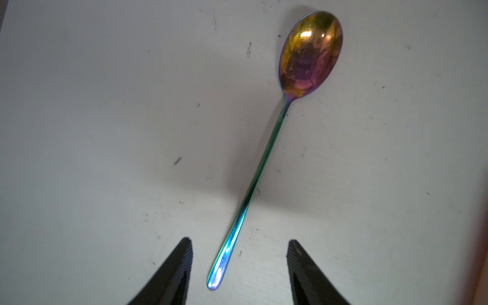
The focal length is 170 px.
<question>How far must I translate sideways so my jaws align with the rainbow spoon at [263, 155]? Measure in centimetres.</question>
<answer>right by 1.8 cm</answer>
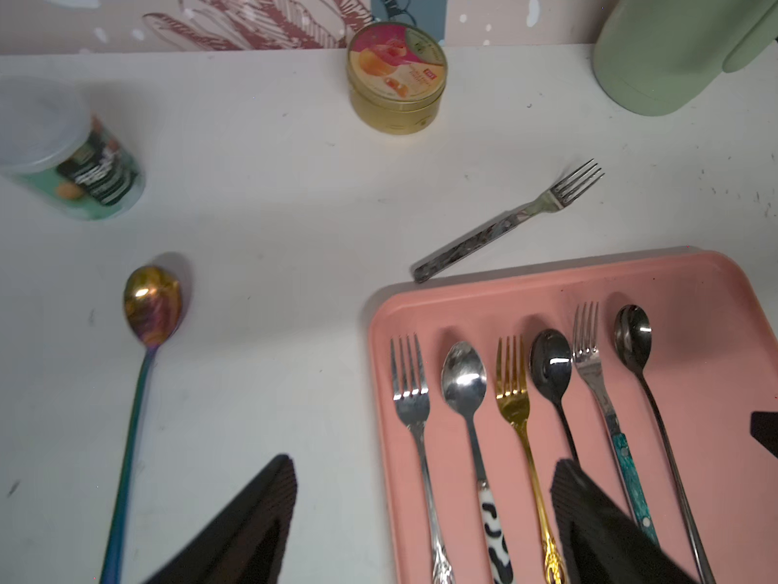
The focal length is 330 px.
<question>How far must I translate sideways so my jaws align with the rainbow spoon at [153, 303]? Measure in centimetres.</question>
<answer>left by 19.8 cm</answer>
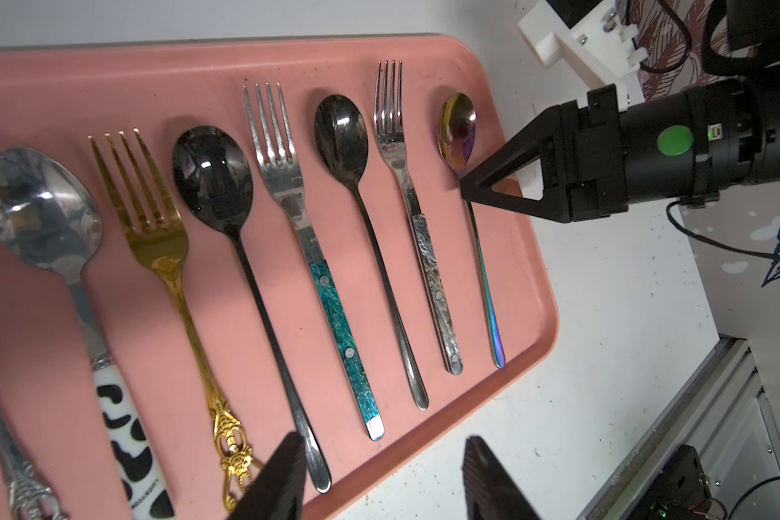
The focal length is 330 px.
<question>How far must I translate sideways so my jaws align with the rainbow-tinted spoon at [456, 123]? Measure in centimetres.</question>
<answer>right by 5.6 cm</answer>
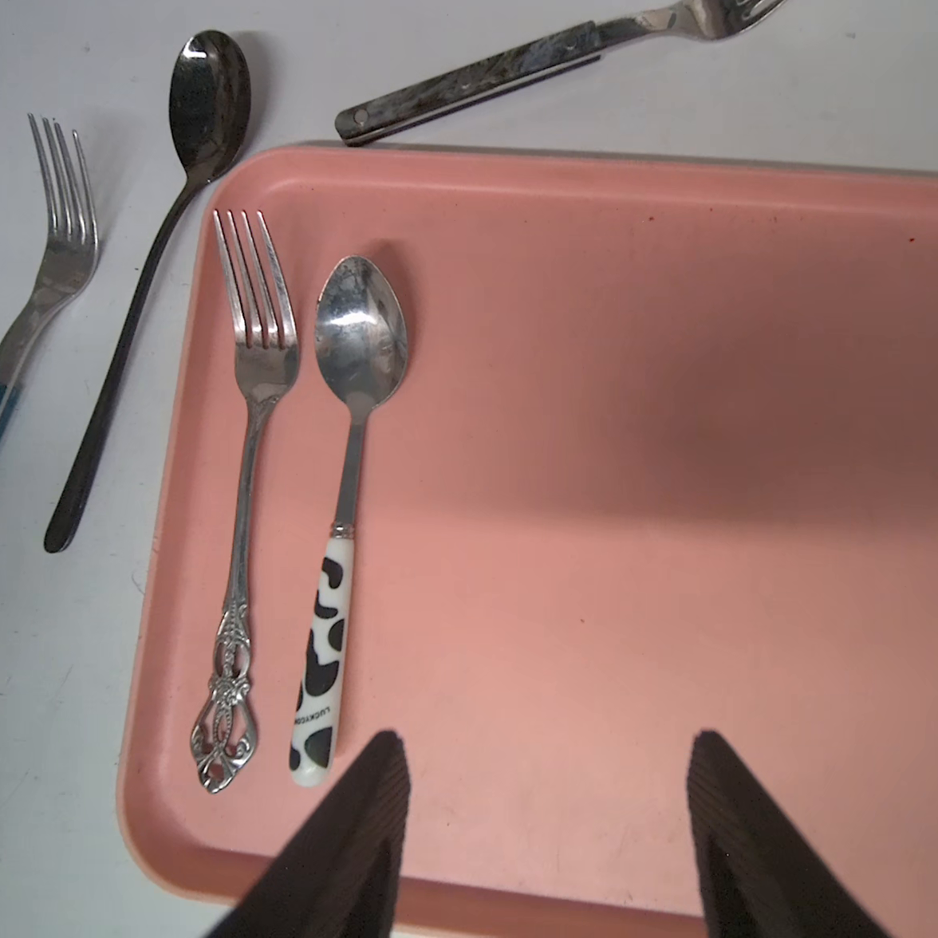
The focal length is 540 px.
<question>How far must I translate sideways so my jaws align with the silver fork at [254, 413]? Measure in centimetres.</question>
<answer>left by 12.0 cm</answer>
